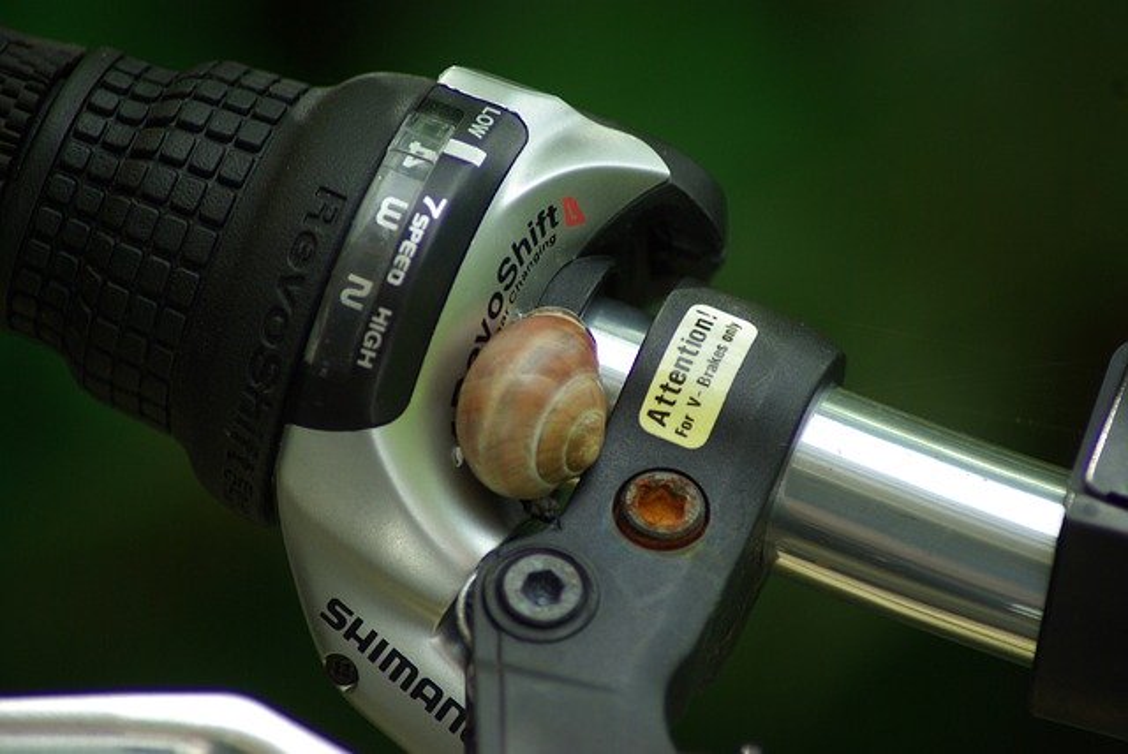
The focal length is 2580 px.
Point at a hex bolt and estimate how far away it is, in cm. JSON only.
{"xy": [661, 510], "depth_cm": 30.5}
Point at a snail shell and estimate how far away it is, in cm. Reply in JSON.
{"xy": [533, 406], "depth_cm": 30.0}
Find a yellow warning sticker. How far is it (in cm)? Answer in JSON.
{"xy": [695, 376], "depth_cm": 30.8}
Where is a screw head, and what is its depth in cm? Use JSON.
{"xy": [541, 589], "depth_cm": 29.9}
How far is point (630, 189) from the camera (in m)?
0.325
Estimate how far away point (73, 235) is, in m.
0.316
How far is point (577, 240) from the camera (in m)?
0.322
